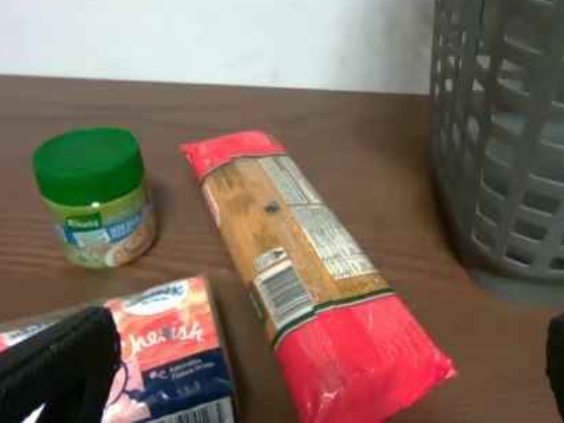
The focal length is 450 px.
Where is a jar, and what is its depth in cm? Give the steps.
Position in the image: (87, 160)
Endpoints: (80, 129), (111, 267)
Apparent size = √((111 - 80)² + (267 - 129)²) = 141 px
True size ≈ 10.0 cm
Distance = focal length · true size / apparent size = 450 · 10.0 / 141 = 31.9 cm
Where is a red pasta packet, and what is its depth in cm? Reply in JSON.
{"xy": [362, 359], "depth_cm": 23.9}
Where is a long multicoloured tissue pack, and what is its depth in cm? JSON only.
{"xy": [173, 383], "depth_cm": 20.1}
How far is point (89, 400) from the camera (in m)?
0.086
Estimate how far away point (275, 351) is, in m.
0.259
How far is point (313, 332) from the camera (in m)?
0.252
